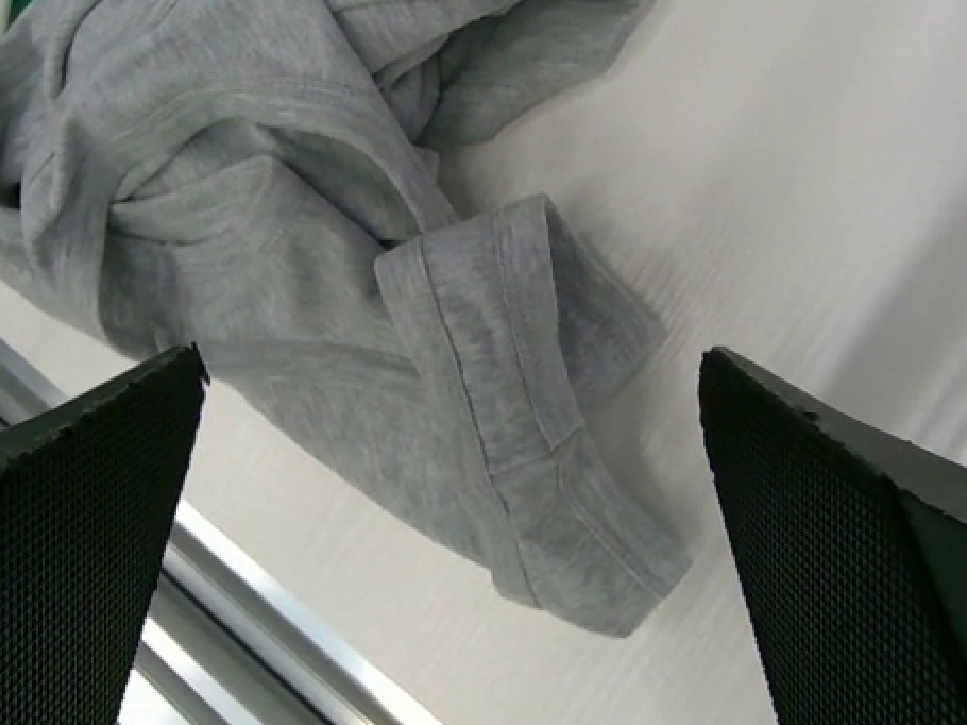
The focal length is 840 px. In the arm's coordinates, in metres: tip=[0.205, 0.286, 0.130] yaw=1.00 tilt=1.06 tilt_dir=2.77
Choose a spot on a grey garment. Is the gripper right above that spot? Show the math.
Grey garment: pixel (207, 115)
Going straight down, the gripper lands at: (538, 368)
Gap right in the picture ≈ -0.096 m
Gap up in the picture ≈ 0.074 m
Picture right, in the arm's axes = (cos(yaw), sin(yaw)) = (cos(1.00), sin(1.00)) = (0.540, 0.841)
Picture up, in the arm's axes = (-sin(yaw), cos(yaw)) = (-0.841, 0.540)
Move = gap right × picture right + gap up × picture up = -0.096 × (0.540, 0.841) + 0.074 × (-0.841, 0.540) = (-0.114, -0.041) m
Goal = tip + move = (0.205, 0.286) + (-0.114, -0.041) = (0.091, 0.245) m
Distance to move = √((-0.114)² + (-0.041)²) = 0.121 m
Lined up (within 0.02 m)? 0.121 ≥ 0.02, so no
